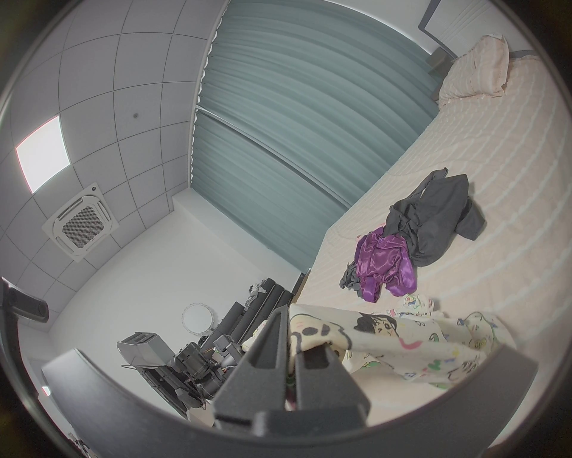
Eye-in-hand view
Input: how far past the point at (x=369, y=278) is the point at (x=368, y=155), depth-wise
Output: around 3 feet
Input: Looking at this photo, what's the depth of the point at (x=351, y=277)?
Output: around 2 feet
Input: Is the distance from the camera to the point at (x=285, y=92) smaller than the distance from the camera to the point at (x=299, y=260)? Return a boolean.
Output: true
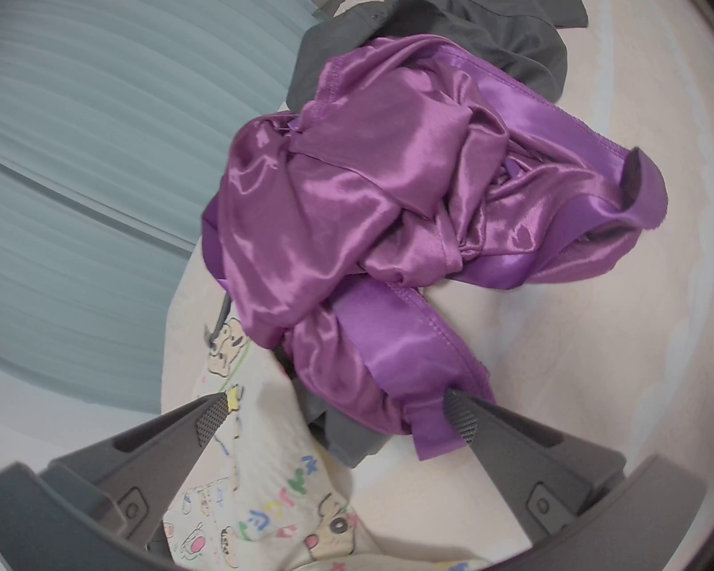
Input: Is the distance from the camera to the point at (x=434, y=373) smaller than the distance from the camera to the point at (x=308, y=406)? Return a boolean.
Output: true
